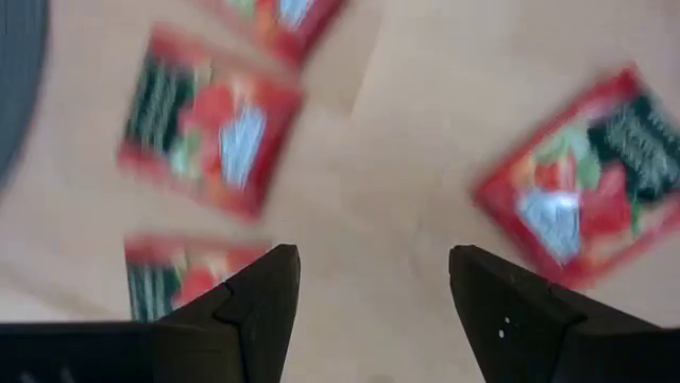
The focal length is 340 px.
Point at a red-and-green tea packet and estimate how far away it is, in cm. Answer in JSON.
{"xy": [214, 111], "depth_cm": 15.8}
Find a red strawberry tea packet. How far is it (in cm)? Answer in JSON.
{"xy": [579, 197], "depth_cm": 14.9}
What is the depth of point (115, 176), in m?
0.171
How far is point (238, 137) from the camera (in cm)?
16.0
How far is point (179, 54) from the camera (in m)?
0.158
